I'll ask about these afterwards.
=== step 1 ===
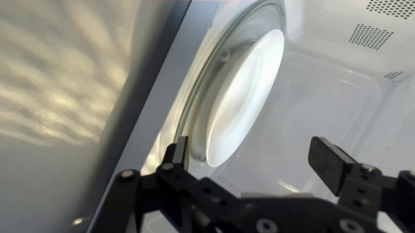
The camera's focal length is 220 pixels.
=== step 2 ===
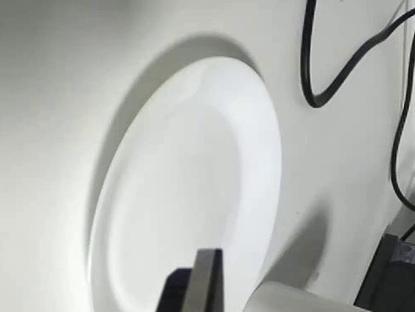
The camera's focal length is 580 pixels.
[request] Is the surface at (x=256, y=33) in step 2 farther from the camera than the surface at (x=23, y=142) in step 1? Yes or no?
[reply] yes
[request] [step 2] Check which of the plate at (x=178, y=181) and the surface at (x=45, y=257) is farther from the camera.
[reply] plate at (x=178, y=181)
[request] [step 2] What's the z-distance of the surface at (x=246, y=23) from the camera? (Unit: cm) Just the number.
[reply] 36.3
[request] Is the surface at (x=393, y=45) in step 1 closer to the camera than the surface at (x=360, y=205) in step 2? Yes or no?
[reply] yes
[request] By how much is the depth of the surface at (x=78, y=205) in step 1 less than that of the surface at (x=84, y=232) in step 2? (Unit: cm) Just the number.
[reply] 6.6
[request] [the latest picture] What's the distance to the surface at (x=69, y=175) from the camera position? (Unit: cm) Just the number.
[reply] 26.1
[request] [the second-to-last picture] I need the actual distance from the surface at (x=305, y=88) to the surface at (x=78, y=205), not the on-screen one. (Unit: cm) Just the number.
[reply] 38.3
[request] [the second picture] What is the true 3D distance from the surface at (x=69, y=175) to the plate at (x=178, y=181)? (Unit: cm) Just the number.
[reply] 8.3
